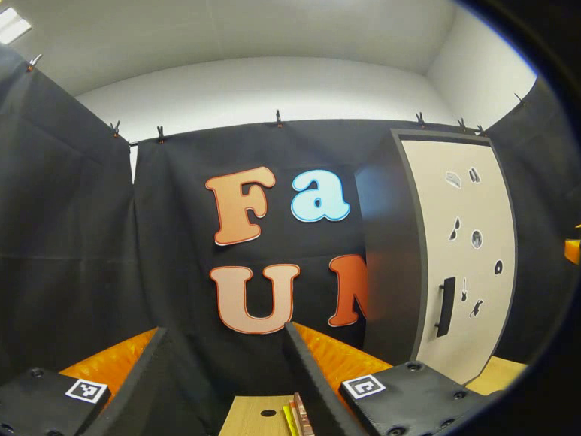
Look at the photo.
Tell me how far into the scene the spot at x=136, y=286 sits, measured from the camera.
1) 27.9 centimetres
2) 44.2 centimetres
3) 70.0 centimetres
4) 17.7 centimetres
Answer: 3)
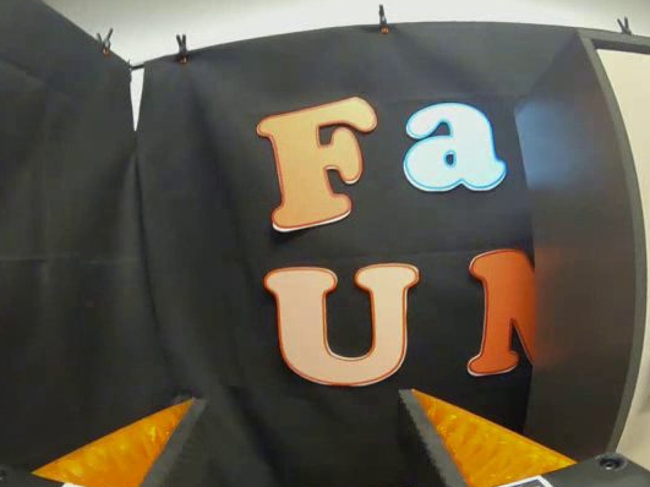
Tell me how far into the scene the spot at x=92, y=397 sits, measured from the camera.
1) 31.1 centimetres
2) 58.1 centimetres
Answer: 2)
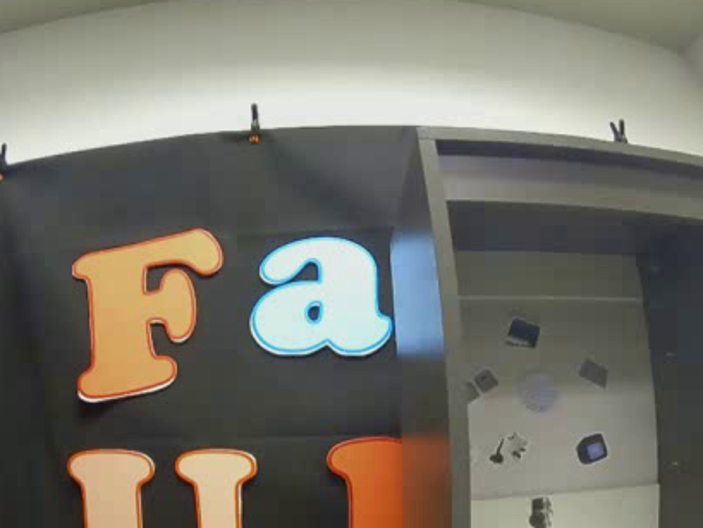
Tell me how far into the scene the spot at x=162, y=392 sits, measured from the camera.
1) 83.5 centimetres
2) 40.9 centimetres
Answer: 1)
